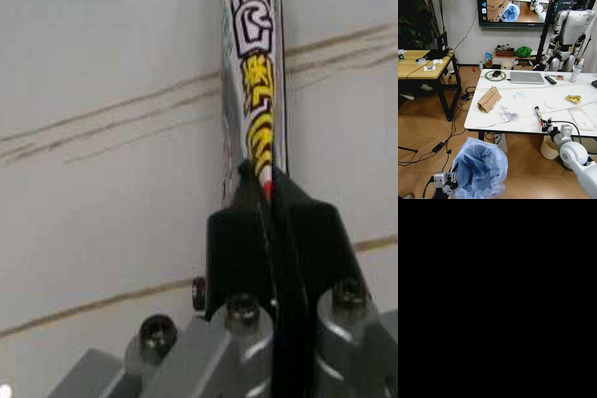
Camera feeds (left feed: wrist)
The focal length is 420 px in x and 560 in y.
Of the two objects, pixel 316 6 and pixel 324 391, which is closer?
pixel 324 391

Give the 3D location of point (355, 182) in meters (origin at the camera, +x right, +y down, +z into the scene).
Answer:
(0.058, -0.005, 0.150)

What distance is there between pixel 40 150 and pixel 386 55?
0.518 feet

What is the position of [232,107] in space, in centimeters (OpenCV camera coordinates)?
(1.3, -2.6, 15.6)

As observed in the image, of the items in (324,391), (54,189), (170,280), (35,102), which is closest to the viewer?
(324,391)

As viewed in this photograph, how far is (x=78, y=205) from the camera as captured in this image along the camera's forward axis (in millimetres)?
164

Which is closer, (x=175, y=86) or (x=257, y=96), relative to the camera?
(x=257, y=96)

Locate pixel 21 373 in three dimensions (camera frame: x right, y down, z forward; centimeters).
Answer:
(-5.4, 4.0, 13.1)

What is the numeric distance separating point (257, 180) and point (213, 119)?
0.159ft

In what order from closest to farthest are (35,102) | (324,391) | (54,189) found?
(324,391)
(54,189)
(35,102)

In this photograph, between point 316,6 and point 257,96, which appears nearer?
point 257,96

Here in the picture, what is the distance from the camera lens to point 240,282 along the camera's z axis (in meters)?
0.10

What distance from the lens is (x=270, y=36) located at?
0.16 meters

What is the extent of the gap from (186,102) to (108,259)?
6.7cm

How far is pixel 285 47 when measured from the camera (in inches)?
7.79

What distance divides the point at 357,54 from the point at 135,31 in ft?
0.37

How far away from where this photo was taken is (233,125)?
15.4cm

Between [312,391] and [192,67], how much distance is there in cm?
13.5

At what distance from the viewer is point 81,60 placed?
0.22m

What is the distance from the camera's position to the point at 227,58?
0.539 feet

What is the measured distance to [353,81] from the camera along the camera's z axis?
17.9 centimetres

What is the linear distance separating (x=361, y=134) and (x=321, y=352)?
91 millimetres

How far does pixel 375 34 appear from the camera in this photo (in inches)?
7.64
